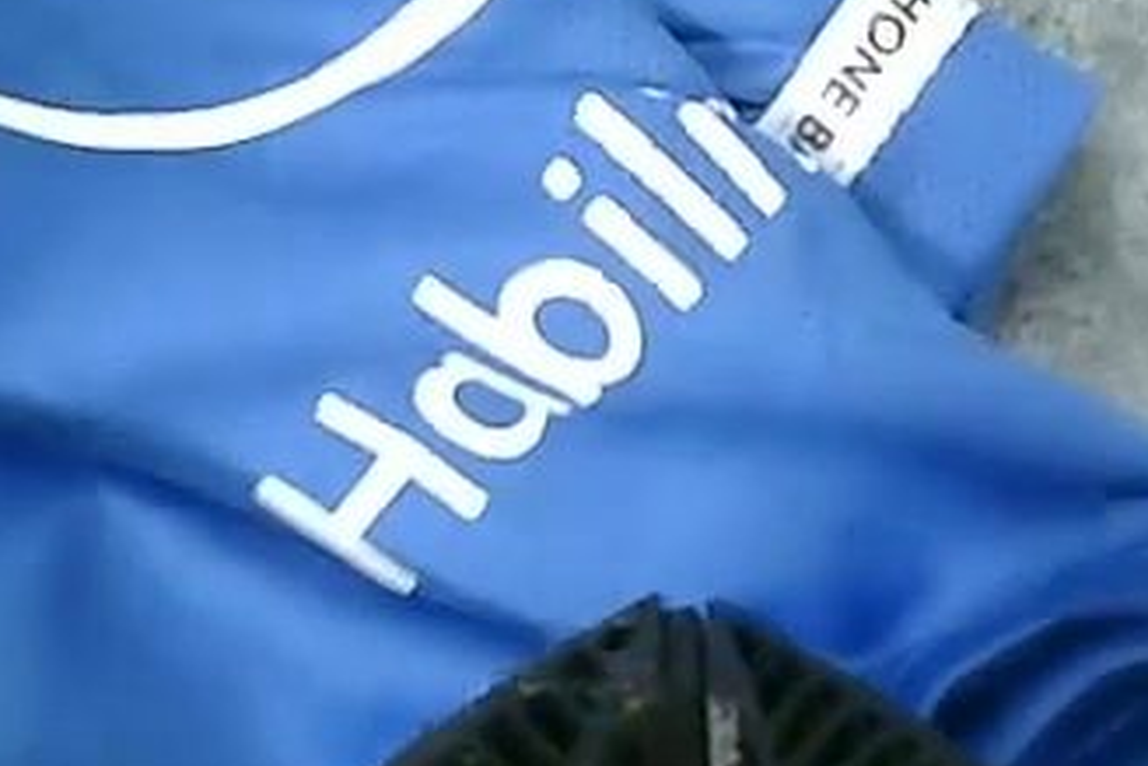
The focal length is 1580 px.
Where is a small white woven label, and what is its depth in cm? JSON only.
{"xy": [862, 64], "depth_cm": 15.0}
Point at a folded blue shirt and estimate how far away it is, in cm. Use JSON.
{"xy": [236, 313], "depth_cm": 14.6}
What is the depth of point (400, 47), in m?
0.144
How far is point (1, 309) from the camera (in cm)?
14.7
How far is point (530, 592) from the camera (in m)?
0.150
